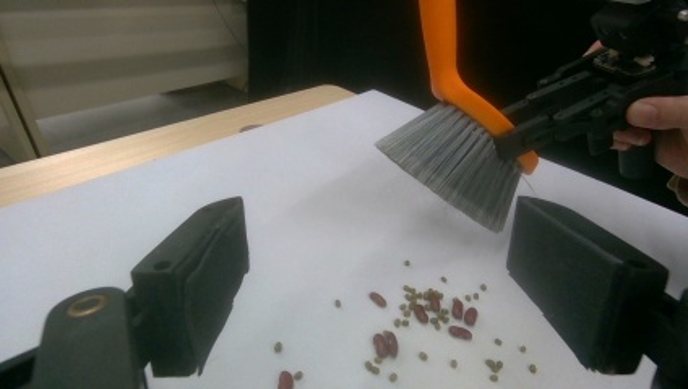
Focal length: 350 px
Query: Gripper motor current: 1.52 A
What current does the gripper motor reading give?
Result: 1.52 A
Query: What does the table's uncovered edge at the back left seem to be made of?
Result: It seems to be made of light-coloured wood.
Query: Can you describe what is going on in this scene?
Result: A brush with an orange handle and grey bristles is held in a black gripper over a white surface, with part of a person's hand visible at the right. Dark red beans and small greenish ones are scattered on the surface. Two dark jaws frame the view, and the background is partly black.
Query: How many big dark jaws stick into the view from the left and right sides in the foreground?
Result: There are two dark jaws in the foreground.
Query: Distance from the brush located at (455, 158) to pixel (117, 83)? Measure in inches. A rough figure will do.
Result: 56
